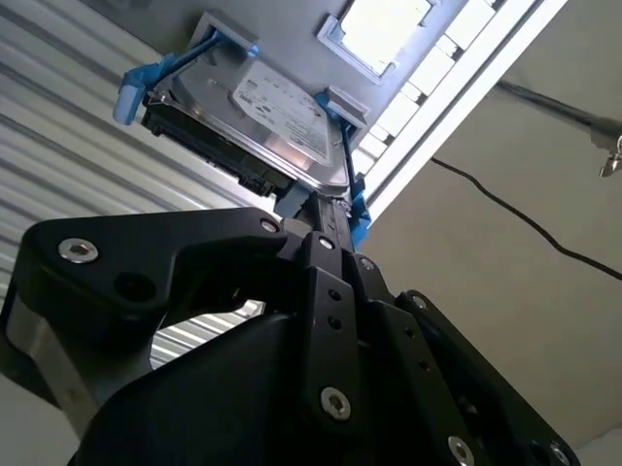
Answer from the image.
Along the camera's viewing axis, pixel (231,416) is 6.3 cm out.
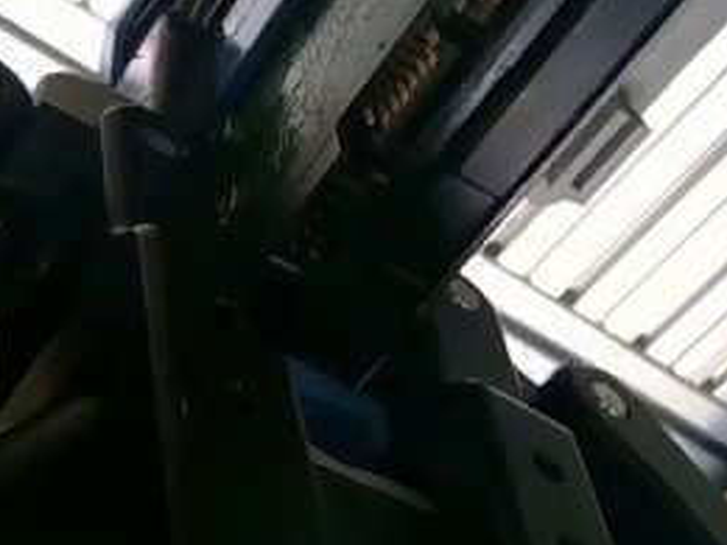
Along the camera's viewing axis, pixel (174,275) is 9.5 cm out.
